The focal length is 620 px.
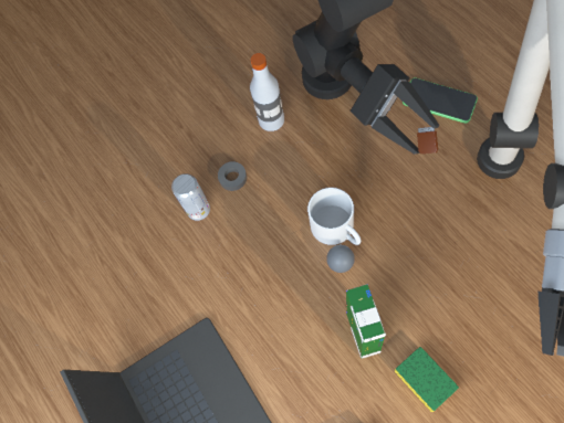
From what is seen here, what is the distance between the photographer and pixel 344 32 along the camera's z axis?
110.9 centimetres

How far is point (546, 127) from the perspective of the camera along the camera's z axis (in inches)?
53.44

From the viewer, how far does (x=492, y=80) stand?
141.6 centimetres

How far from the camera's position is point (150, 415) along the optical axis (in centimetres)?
119.4

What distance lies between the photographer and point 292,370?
1213 millimetres

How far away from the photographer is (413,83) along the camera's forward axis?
4.671 feet

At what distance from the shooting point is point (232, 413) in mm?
1182

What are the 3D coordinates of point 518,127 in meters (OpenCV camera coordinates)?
(0.447, -0.159, 1.177)

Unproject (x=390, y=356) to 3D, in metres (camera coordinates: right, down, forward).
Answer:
(0.212, 0.281, 1.205)

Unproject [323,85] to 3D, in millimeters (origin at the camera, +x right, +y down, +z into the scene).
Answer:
(95, -288, 1414)

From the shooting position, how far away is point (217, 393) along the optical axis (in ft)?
3.933

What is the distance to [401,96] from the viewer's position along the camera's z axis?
1096 millimetres
